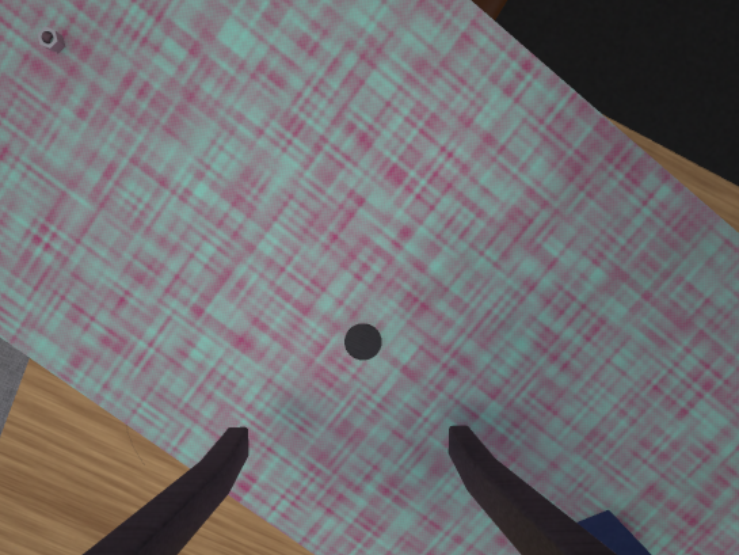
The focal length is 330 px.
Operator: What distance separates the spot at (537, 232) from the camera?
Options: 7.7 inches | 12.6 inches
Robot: 7.7 inches
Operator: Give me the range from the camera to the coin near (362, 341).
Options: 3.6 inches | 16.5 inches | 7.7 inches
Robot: 7.7 inches
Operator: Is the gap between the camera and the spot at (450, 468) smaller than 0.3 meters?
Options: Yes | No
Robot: Yes
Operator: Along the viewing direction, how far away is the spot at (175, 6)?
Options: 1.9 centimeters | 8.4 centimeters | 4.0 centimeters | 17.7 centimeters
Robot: 17.7 centimeters
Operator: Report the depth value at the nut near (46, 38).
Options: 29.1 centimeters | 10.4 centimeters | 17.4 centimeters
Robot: 17.4 centimeters
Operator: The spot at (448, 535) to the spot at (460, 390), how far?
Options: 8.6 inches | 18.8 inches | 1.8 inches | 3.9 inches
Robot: 3.9 inches
